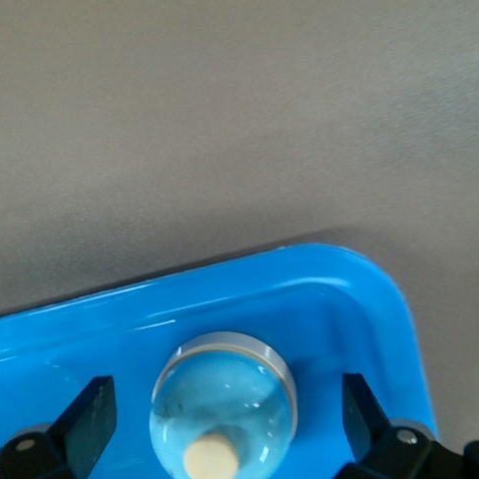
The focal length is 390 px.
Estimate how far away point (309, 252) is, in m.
0.137
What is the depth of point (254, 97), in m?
0.162
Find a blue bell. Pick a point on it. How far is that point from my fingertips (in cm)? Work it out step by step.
Where the fingertips would meet: at (228, 381), depth ≈ 16.4 cm
Blue bell: at (223, 420), depth ≈ 14.3 cm
Ahead = object depth - fingertip depth = 14.3 - 16.4 = -2.1 cm
Right of the fingertips ≈ -0.1 cm
Down from the fingertips ≈ 0.7 cm
Straight-line distance = sqrt(ahead^2 + right^2 + down^2) = sqrt((-2.1)^2 + (-0.1)^2 + 0.7^2) = 2.2 cm
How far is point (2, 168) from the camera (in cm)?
17.5
